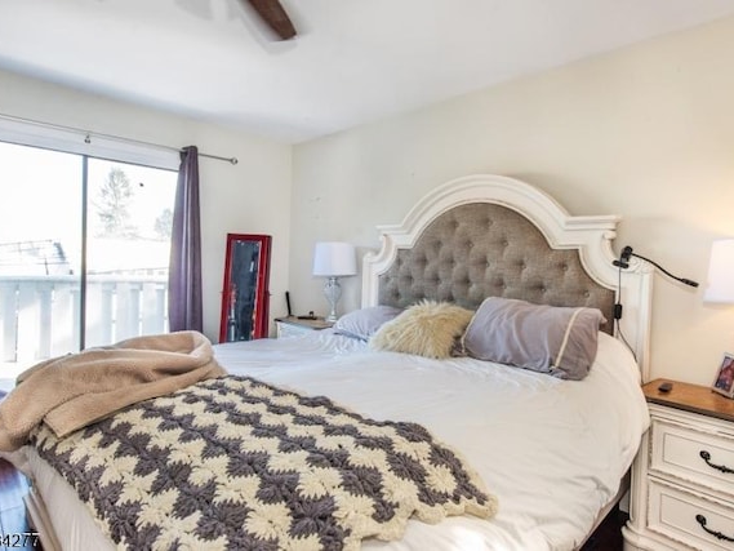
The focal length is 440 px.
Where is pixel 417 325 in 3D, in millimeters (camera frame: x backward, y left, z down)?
(-2218, -259, 257)

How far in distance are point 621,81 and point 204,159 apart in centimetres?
307

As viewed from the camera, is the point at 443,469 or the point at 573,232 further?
the point at 573,232

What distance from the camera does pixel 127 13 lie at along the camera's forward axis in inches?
82.2

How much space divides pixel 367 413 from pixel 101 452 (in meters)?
0.70

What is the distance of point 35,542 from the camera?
1800mm

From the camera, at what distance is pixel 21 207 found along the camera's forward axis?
2.99 meters

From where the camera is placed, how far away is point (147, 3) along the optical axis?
1993 millimetres

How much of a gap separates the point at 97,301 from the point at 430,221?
8.24 feet

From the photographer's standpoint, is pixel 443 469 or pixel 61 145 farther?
pixel 61 145

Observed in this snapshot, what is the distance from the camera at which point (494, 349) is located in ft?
6.56

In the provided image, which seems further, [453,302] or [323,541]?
[453,302]

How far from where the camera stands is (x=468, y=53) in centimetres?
233

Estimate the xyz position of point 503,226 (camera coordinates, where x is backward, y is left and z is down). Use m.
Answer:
(-2.47, -0.79, -0.28)

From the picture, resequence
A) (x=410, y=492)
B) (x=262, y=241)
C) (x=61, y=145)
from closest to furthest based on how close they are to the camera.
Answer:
1. (x=410, y=492)
2. (x=61, y=145)
3. (x=262, y=241)

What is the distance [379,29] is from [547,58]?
3.12ft

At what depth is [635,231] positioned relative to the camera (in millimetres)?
2138

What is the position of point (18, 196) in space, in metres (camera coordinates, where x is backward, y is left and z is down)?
(-2.98, 2.30, -0.52)

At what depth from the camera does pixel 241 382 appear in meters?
1.54

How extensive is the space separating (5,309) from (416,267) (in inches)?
108

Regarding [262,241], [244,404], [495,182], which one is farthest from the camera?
[262,241]

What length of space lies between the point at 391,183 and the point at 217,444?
2596 mm

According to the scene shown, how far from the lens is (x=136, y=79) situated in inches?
112
